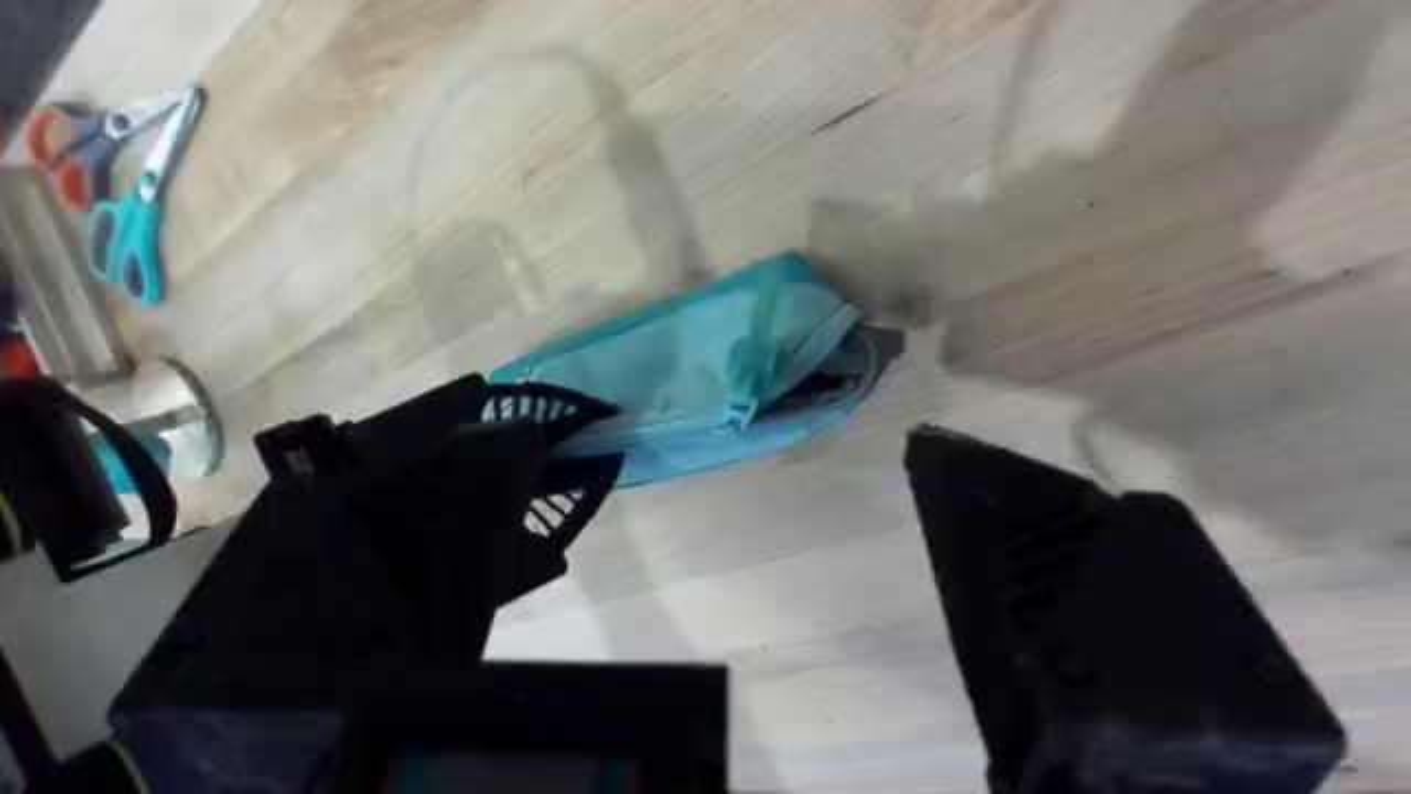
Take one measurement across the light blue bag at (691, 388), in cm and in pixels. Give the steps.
Real size ≈ 8.0 cm
Edge pixels: (658, 303), (720, 463)
Size in pixels = √((720 - 658)² + (463 - 303)²) = 172 px
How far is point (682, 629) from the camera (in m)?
0.476
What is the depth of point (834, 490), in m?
0.397
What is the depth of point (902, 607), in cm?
40.1
